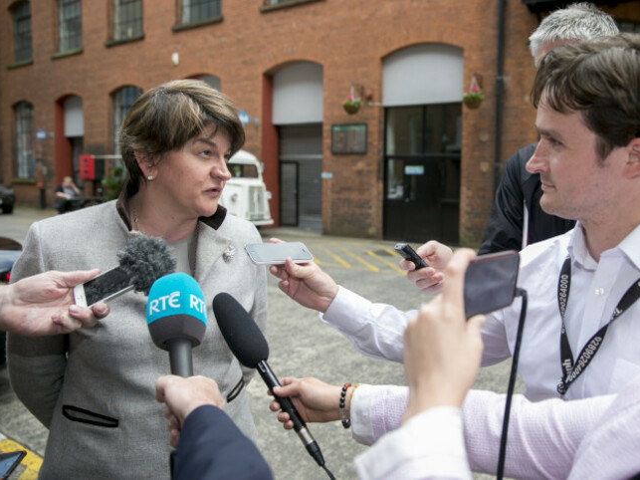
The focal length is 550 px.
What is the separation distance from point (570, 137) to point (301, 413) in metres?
1.00

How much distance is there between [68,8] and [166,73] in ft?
22.0

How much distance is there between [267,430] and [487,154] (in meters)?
9.14

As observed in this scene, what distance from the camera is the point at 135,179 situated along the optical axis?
206 centimetres

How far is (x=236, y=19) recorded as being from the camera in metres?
14.9

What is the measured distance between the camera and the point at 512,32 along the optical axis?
35.7 ft

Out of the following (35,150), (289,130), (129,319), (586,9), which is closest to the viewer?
(129,319)

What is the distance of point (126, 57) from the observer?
17932 millimetres

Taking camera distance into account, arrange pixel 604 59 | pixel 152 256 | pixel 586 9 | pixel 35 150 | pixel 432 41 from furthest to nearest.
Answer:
pixel 35 150, pixel 432 41, pixel 586 9, pixel 152 256, pixel 604 59

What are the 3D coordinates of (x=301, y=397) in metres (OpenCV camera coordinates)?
(-0.05, 0.43, 1.51)

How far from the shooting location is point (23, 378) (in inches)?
73.1

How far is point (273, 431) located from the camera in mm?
3670

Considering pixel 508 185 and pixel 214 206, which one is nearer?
pixel 214 206

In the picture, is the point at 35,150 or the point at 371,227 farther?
the point at 35,150

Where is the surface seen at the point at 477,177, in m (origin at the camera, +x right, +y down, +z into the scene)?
(3.30, -1.31, 11.55)

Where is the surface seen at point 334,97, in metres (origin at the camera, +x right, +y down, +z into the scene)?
(0.36, -3.48, 13.41)

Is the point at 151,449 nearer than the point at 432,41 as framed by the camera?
Yes

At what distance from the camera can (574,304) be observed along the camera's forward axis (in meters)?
1.45

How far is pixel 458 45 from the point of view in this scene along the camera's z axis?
1148cm

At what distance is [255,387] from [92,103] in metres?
17.8

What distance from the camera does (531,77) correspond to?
10.7m

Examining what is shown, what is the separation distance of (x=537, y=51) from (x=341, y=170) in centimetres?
1118

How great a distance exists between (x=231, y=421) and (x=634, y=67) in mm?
1142
